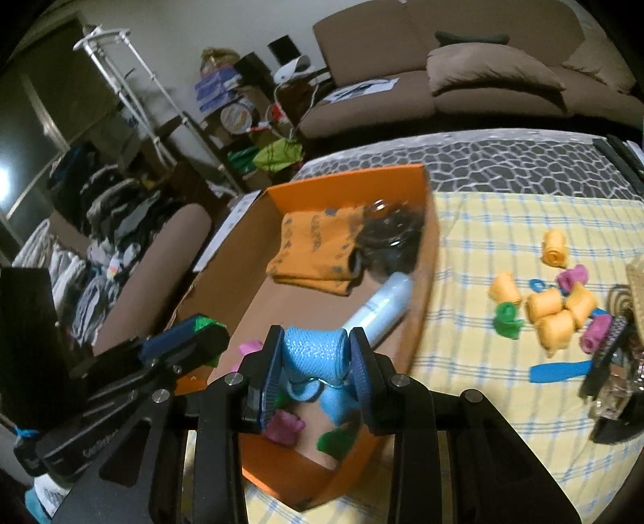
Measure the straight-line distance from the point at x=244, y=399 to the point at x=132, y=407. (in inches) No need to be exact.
Roughly 2 inches.
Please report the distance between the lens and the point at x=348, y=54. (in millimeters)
Roughly 1052 millimeters.
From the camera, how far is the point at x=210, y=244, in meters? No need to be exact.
Roughly 0.87 meters.
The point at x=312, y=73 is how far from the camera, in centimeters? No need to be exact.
Roughly 100 centimeters.
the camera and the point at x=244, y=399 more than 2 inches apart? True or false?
True.
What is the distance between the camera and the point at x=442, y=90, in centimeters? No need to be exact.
Roughly 63 centimeters.
